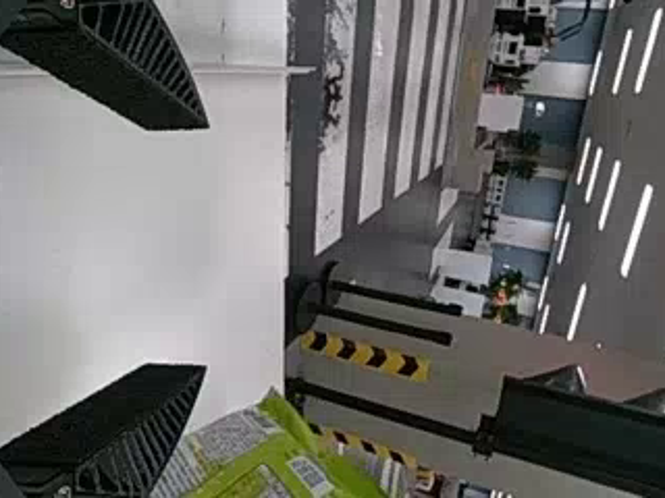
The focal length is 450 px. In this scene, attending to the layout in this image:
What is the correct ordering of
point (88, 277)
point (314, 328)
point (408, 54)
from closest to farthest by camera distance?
point (88, 277) < point (314, 328) < point (408, 54)

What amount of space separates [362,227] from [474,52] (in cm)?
431.7

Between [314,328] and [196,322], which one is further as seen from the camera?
[314,328]

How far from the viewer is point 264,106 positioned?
23.27 inches

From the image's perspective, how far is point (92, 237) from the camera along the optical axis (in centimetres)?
39.7

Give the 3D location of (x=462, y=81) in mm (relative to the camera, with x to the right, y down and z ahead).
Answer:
(1838, -2370, 6216)

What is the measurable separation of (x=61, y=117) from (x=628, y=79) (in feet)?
32.210

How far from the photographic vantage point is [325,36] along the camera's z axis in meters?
2.313

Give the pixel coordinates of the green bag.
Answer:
(271, 457)

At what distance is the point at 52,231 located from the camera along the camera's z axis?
0.364 m

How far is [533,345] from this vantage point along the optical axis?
279.7cm

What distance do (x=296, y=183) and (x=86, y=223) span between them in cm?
198.7

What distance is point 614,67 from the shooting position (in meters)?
9.602

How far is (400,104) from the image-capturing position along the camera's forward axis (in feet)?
12.416

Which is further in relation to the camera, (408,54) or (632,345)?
(632,345)

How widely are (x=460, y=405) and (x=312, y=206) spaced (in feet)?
4.598

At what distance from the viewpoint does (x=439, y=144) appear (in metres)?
5.778

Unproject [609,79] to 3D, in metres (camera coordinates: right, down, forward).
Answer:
(6.424, -3.938, 9.875)
